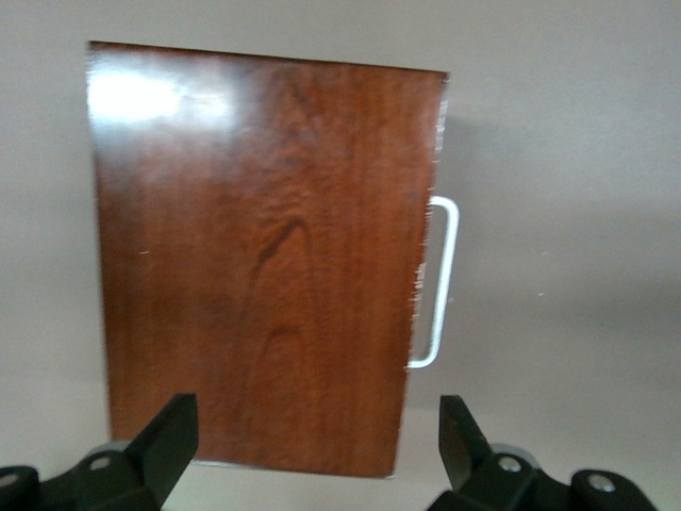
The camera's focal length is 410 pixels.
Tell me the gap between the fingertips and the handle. 40.5cm
